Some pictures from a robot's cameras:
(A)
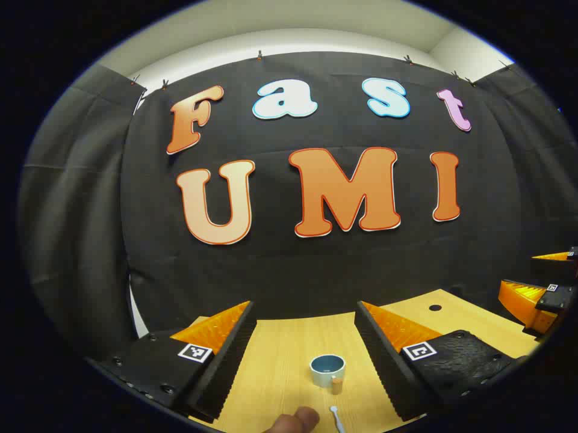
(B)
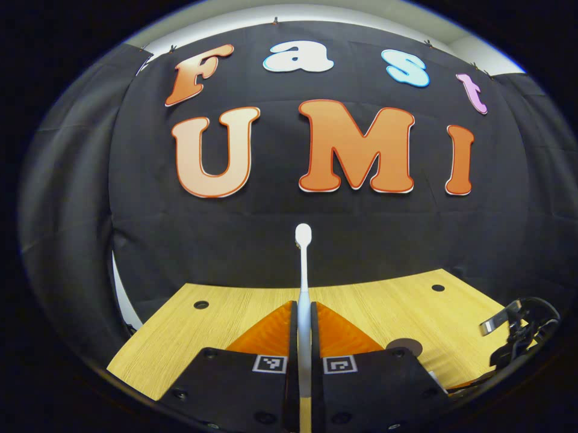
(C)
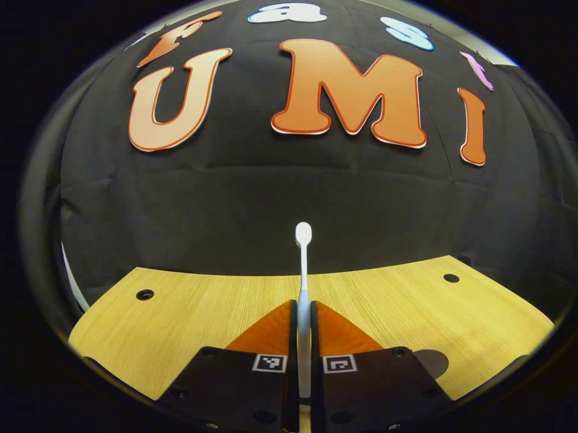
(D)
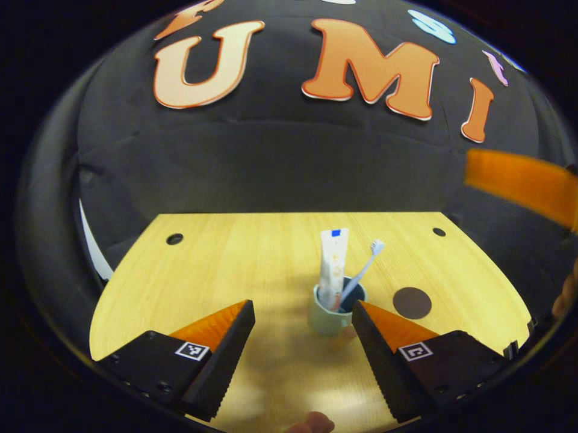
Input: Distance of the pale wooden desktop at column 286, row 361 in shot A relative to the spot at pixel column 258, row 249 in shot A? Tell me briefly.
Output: Somewhere around 40.9 cm.
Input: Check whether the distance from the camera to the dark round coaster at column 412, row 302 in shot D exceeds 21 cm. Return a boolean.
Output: True
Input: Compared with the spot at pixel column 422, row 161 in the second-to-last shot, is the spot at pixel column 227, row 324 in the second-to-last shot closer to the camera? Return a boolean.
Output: True
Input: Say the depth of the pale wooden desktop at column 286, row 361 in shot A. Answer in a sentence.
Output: I'd estimate 37.4 cm.
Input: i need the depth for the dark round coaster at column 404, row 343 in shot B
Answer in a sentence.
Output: The camera is 31.4 cm from the dark round coaster at column 404, row 343 in shot B.
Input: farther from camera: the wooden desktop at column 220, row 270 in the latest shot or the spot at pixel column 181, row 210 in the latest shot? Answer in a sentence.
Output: The spot at pixel column 181, row 210 in the latest shot is deeper.
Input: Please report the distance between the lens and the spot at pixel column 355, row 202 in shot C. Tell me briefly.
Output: Roughly 41.7 cm.
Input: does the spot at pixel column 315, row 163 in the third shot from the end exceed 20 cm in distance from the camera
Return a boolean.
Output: True
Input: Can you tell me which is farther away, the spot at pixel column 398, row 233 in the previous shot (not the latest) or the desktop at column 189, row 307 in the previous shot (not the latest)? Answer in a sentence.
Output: The spot at pixel column 398, row 233 in the previous shot (not the latest) sits farther back.
